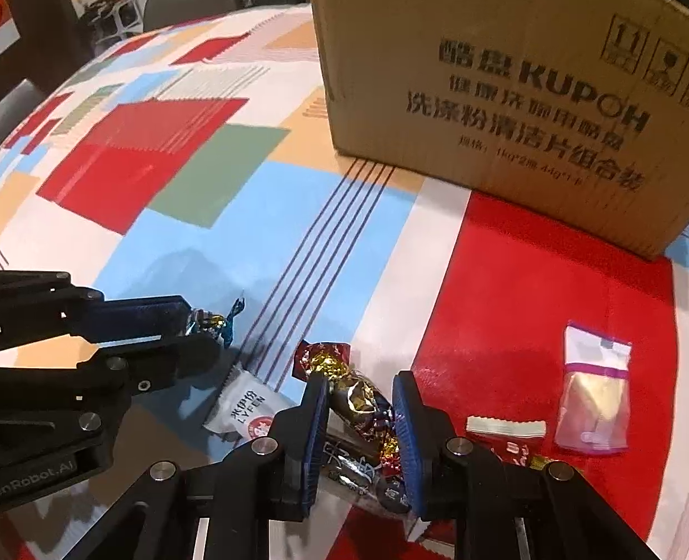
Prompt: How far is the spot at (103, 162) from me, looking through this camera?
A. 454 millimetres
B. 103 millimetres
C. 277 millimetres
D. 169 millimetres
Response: C

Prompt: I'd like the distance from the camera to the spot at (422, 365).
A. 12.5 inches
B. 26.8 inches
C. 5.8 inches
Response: C

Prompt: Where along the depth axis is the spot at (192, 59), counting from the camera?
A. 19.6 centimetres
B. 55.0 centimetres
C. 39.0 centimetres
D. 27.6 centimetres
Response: C

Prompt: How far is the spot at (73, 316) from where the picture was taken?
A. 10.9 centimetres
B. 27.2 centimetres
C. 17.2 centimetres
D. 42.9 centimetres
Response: A

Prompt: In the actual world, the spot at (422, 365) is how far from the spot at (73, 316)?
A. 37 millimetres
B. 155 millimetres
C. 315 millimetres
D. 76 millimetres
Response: B

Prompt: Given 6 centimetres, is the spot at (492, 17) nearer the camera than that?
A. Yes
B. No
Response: B

